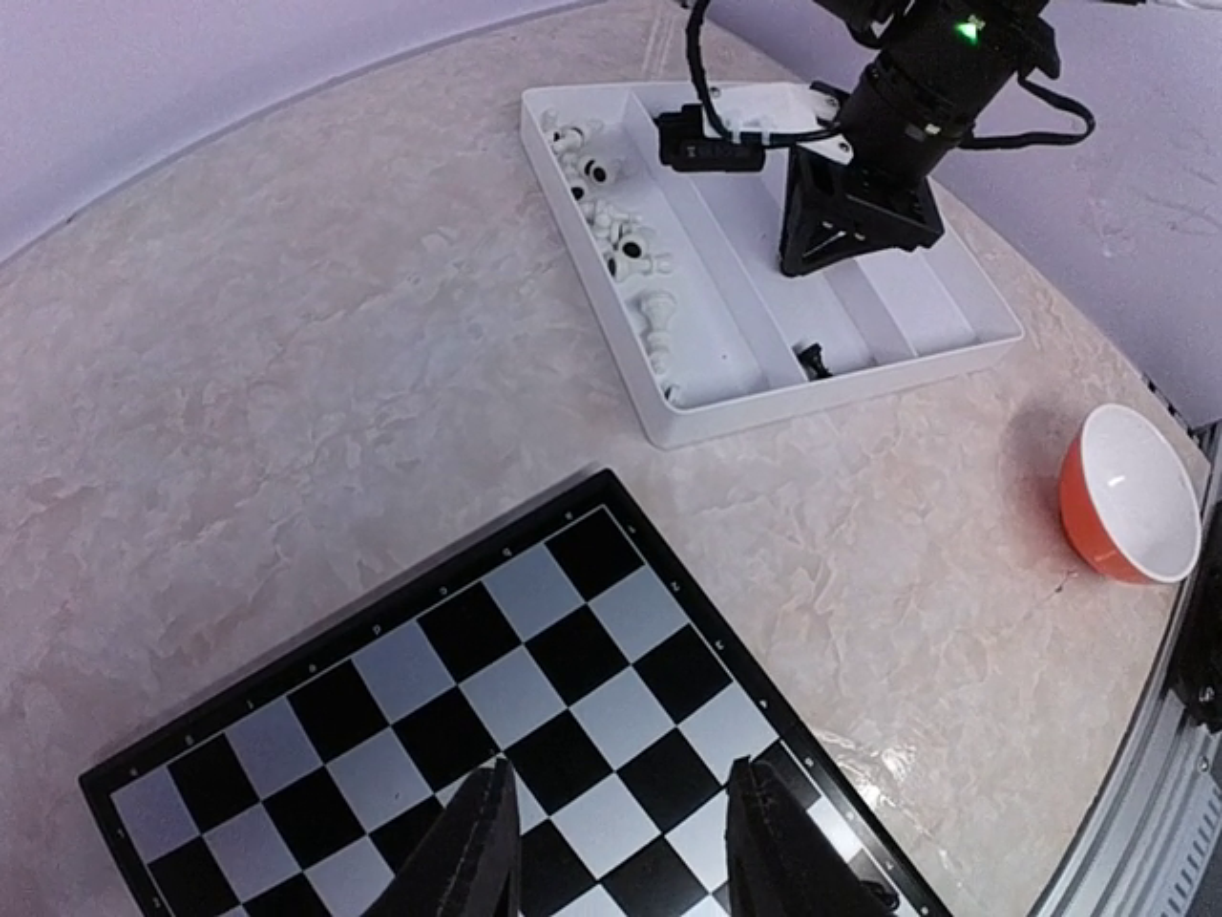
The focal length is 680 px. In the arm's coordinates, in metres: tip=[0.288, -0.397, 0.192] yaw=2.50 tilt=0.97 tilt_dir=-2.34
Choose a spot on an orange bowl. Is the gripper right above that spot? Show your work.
Orange bowl: at (1131, 516)
Going straight down, the gripper lands at: (545, 798)
Error right in the picture ≈ 0.371 m
Error up in the picture ≈ 0.128 m
Picture right, in the arm's axes = (cos(yaw), sin(yaw)) = (cos(2.50), sin(2.50)) = (-0.801, 0.598)
Picture up, in the arm's axes = (-sin(yaw), cos(yaw)) = (-0.598, -0.801)
Move = error right × picture right + error up × picture up = 0.371 × (-0.801, 0.598) + 0.128 × (-0.598, -0.801) = (-0.374, 0.119) m
Goal = tip + move = (0.288, -0.397) + (-0.374, 0.119) = (-0.086, -0.278) m
Length of the move = √((-0.374)² + 0.119²) = 0.392 m
Lined up (within 0.02 m)? 0.392 ≥ 0.02, so no
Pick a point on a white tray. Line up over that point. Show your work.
White tray: at (930, 291)
Going straight down, the gripper lands at: (545, 798)
Error right in the picture ≈ 0.262 m
Error up in the picture ≈ 0.307 m
Picture right, in the arm's axes = (cos(yaw), sin(yaw)) = (cos(2.50), sin(2.50)) = (-0.801, 0.598)
Picture up, in the arm's axes = (-sin(yaw), cos(yaw)) = (-0.598, -0.801)
Move = error right × picture right + error up × picture up = 0.262 × (-0.801, 0.598) + 0.307 × (-0.598, -0.801) = (-0.393, -0.089) m
Goal = tip + move = (0.288, -0.397) + (-0.393, -0.089) = (-0.105, -0.486) m
Length of the move = √((-0.393)² + (-0.089)²) = 0.403 m
Lined up already (within 0.02 m)? 0.403 ≥ 0.02, so no
